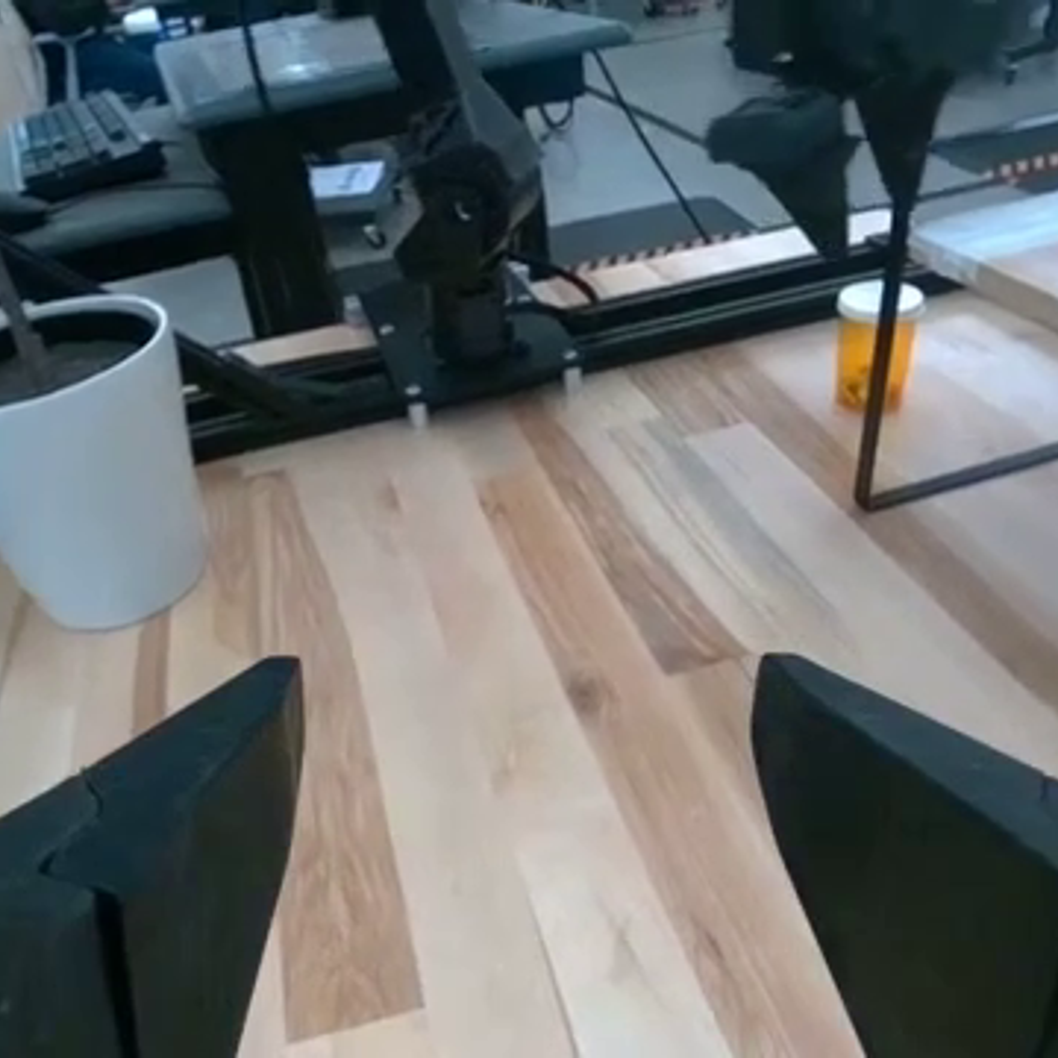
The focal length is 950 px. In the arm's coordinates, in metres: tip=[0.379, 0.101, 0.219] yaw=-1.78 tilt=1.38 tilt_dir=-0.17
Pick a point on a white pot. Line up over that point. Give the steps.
White pot: pixel (66, 442)
Where the gripper would land: below the picture
Error right in the picture: about -0.202 m
Error up in the picture: about 0.307 m
Picture right, in the arm's axes = (cos(yaw), sin(yaw)) = (cos(-1.78), sin(-1.78)) = (-0.208, -0.978)
Picture up, in the arm's axes = (-sin(yaw), cos(yaw)) = (0.978, -0.208)
Move = error right * picture right + error up * picture up = -0.202 * (-0.208, -0.978) + 0.307 * (0.978, -0.208) = (0.342, 0.134) m
Target = tip + move = (0.379, 0.101) + (0.342, 0.134) = (0.721, 0.235) m
Length of the move = sqrt(0.342^2 + 0.134^2) = 0.367 m
Lined up before moving (within 0.02 m)? 0.367 >= 0.02, so no
